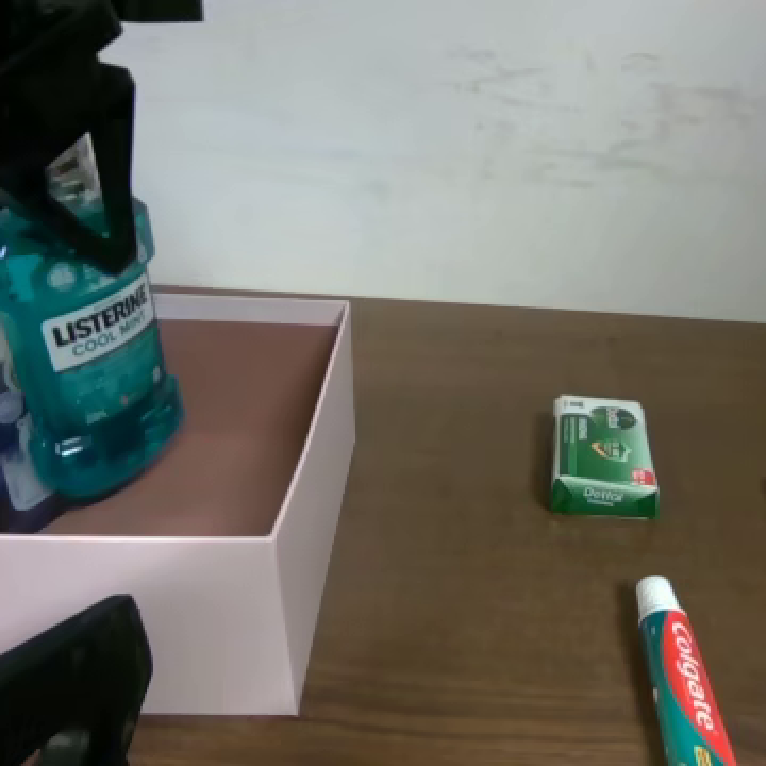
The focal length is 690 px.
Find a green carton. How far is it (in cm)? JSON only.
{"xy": [601, 460], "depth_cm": 37.9}
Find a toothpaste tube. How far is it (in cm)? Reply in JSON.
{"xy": [686, 705], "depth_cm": 25.7}
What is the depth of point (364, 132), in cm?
56.1
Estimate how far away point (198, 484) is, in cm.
38.1
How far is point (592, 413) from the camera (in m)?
0.418
